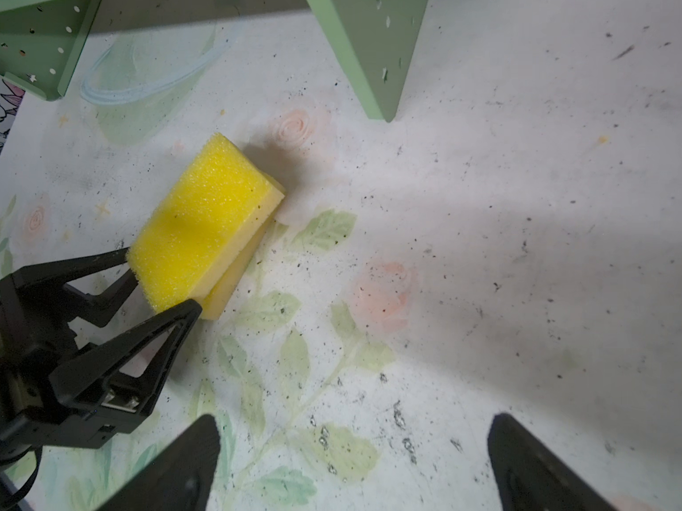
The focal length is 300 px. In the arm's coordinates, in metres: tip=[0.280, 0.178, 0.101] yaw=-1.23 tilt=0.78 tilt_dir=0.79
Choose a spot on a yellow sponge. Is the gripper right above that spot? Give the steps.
Yellow sponge: at (222, 200)
Where the gripper would land: (412, 383)
Error right in the picture: about -0.116 m
Error up in the picture: about 0.111 m
Picture right, in the arm's axes = (cos(yaw), sin(yaw)) = (cos(-1.23), sin(-1.23)) = (0.334, -0.942)
Picture up, in the arm's axes = (-sin(yaw), cos(yaw)) = (0.942, 0.334)
Move = error right * picture right + error up * picture up = -0.116 * (0.334, -0.942) + 0.111 * (0.942, 0.334) = (0.066, 0.146) m
Target = tip + move = (0.280, 0.178) + (0.066, 0.146) = (0.346, 0.324) m
Length of the move = sqrt(0.066^2 + 0.146^2) = 0.160 m
Lined up (within 0.02 m)? 0.160 >= 0.02, so no
